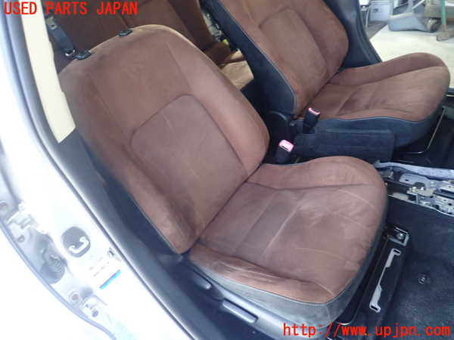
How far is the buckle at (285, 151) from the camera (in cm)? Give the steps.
Opposite edges: (286, 139), (279, 164)
Actual span ≈ 9.1 cm
Span in pixels = √((286 − 279)² + (164 − 139)²) = 26 px
Focal length ≈ 330 px
Distance = focal length × actual span / span in pixels = 330 × 9.1 / 26 = 115.5 cm
